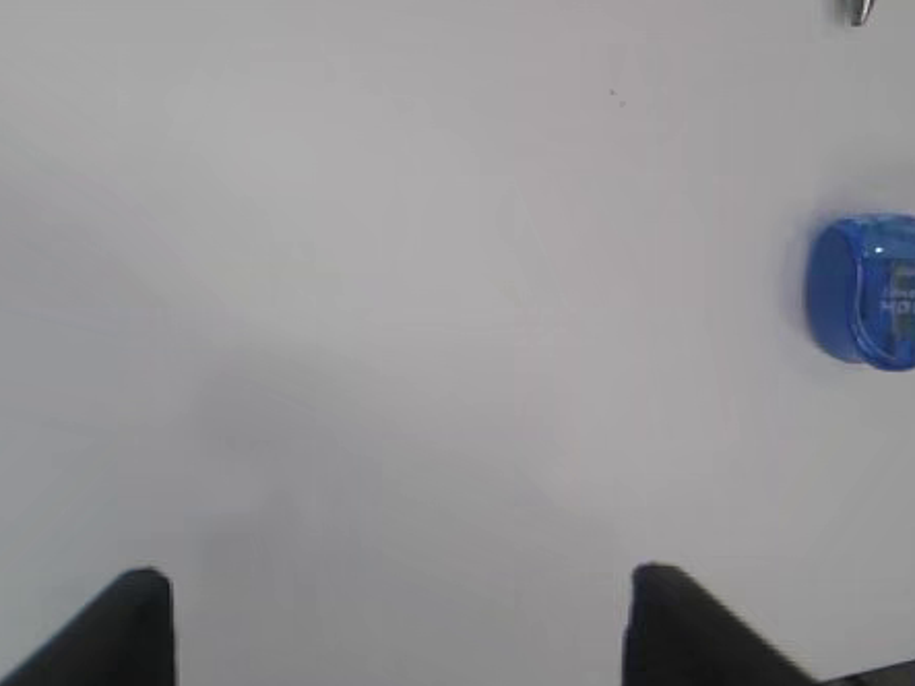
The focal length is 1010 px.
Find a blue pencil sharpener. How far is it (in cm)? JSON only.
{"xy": [885, 292], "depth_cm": 25.9}
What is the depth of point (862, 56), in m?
0.266
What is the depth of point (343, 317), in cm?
24.9
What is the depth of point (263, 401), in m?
0.249
